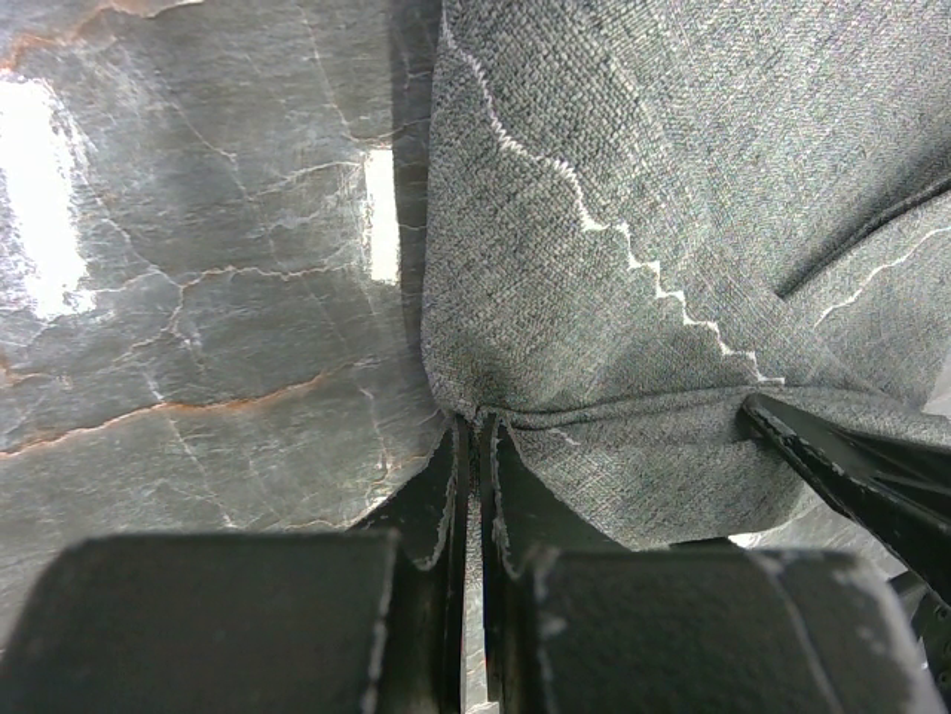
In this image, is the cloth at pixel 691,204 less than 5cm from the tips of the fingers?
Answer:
No
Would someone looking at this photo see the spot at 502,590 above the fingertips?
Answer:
No
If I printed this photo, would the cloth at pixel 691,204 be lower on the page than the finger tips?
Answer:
No
